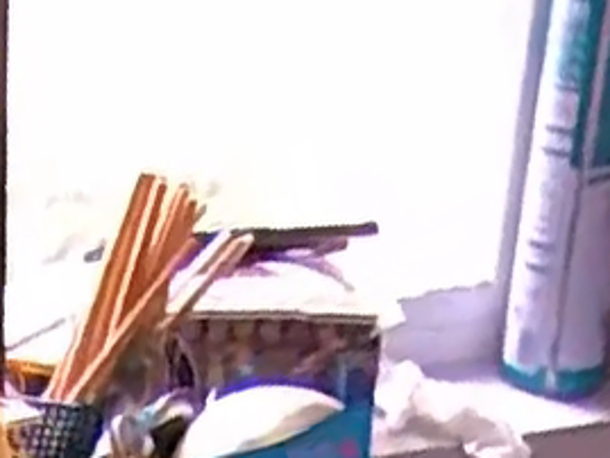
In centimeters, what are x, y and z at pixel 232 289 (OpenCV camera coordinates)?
(-3.8, 3.1, 69.5)

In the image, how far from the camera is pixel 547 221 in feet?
2.843

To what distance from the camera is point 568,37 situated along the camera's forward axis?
0.839 m

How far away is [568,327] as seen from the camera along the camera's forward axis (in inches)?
34.49

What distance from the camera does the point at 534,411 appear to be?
33.71 inches

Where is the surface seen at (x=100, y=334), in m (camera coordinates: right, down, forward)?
(-0.090, 0.047, 0.591)

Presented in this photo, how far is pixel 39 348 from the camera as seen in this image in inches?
25.31

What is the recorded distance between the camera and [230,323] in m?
0.663

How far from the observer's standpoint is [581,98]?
0.846m

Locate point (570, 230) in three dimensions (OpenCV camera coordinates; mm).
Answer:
(160, 1, 858)

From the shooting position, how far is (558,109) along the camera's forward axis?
0.853 meters

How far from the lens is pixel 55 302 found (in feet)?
2.504
